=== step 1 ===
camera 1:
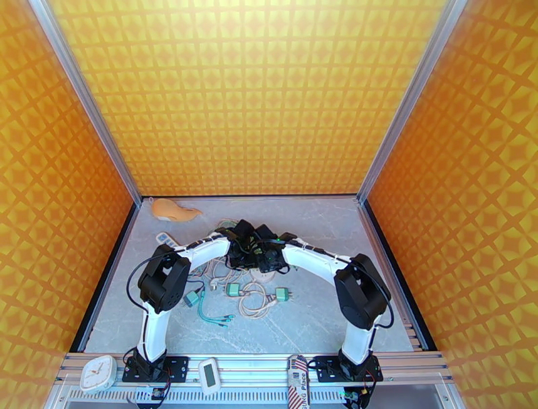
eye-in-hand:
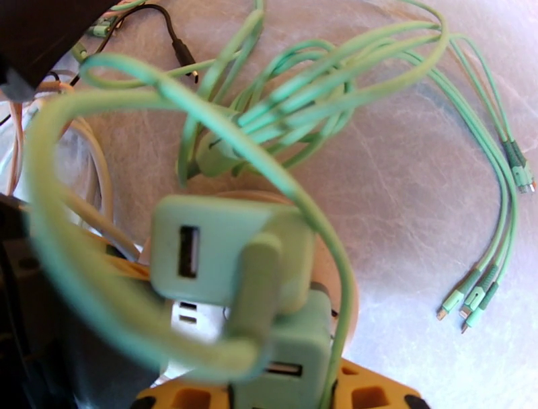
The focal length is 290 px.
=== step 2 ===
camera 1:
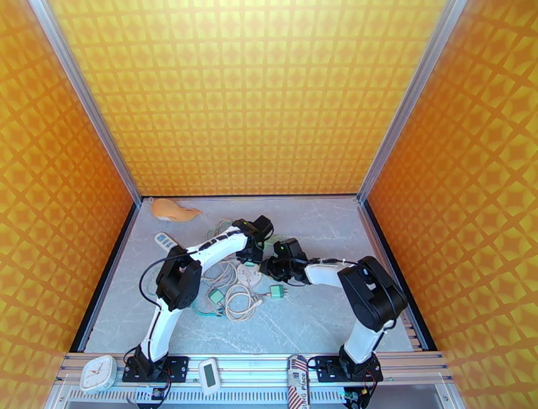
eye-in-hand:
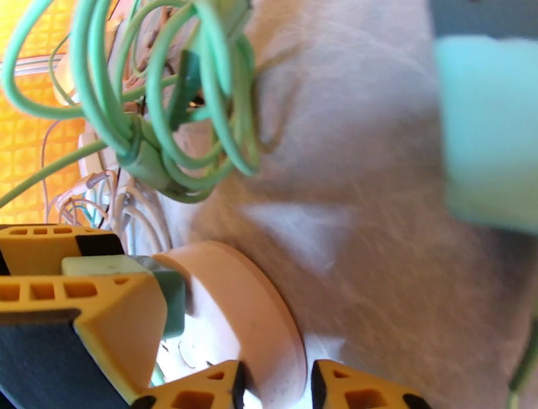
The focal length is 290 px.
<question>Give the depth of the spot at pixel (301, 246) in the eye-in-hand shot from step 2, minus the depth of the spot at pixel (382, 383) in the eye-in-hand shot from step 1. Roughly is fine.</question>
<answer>32 mm</answer>
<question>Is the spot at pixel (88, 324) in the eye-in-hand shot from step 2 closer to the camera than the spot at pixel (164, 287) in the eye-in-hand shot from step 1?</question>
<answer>Yes</answer>
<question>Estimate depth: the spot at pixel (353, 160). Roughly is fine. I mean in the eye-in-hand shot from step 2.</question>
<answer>80 mm</answer>
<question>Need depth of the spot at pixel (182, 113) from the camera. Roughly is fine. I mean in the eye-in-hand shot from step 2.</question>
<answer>80 mm</answer>
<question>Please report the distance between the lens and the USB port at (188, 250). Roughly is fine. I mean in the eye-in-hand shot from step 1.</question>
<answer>66 mm</answer>
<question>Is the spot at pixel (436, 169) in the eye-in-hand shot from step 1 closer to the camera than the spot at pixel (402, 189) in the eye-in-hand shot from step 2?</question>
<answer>No</answer>
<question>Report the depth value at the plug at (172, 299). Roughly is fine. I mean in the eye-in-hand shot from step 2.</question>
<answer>93 mm</answer>
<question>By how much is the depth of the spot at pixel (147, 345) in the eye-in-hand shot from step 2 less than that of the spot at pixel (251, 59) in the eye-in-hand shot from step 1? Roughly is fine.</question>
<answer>60 mm</answer>
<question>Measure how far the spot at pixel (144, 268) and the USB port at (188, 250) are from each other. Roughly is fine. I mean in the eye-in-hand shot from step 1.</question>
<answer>33 mm</answer>
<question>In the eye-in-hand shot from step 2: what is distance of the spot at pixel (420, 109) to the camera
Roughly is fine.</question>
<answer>63 mm</answer>
